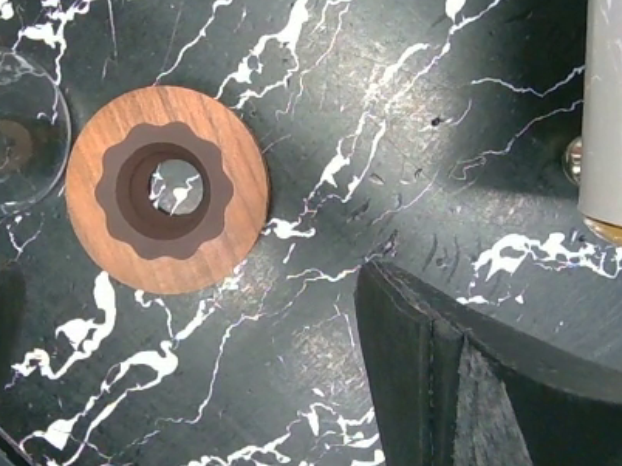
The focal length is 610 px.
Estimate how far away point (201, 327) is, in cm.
32.2
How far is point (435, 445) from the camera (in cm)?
9.9
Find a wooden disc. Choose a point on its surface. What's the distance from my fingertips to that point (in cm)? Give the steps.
Where the fingertips would meet: pixel (189, 271), depth ≈ 14.9 cm
Wooden disc: pixel (157, 112), depth ≈ 28.8 cm
Ahead = object depth - fingertip depth = 28.8 - 14.9 = 13.9 cm
Right of the fingertips ≈ -2.3 cm
Down from the fingertips ≈ -5.9 cm
Straight-line distance = √(ahead² + right² + down²) = √(13.9² + (-2.3)² + (-5.9)²) = 15.3 cm
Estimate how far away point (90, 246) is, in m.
0.300
